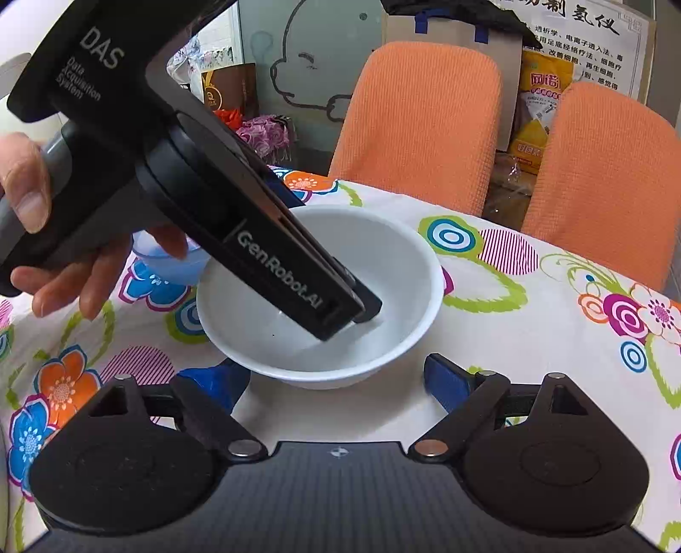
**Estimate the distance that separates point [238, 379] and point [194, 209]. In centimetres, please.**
7.1

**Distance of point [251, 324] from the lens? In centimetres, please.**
16.2

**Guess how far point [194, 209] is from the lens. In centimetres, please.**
7.8

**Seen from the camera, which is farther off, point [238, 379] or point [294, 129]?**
point [294, 129]

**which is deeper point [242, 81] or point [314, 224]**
point [242, 81]

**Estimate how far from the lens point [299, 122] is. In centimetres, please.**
141.2

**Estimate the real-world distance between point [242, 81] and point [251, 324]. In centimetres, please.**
152.9

